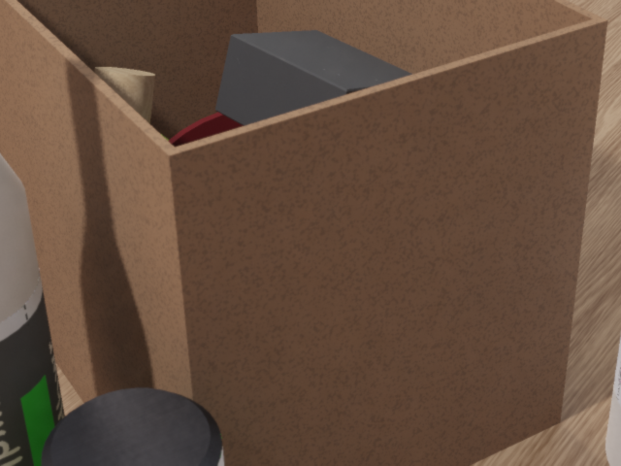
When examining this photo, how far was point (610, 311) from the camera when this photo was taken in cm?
70.7

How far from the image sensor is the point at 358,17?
671mm

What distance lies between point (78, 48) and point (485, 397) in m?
0.317

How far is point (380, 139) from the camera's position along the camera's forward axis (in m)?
0.473

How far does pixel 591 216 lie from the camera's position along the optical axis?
0.791 m

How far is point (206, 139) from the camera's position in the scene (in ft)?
1.423

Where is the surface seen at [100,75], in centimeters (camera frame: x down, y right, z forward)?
(-8.2, -11.0, 64.2)

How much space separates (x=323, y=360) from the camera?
515 mm

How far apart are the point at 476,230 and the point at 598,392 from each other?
0.168 metres

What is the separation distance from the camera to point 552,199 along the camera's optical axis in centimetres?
54.4

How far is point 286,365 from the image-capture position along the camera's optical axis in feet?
1.655

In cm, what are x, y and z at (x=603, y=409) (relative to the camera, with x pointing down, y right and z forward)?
(9.1, 15.0, 63.8)

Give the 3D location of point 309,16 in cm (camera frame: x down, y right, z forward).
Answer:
(-12.6, -0.1, 71.9)

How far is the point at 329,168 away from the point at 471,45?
0.155 metres

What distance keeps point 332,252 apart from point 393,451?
126 millimetres

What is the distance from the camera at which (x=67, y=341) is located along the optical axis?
640 mm

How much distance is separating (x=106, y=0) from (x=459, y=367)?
0.310m
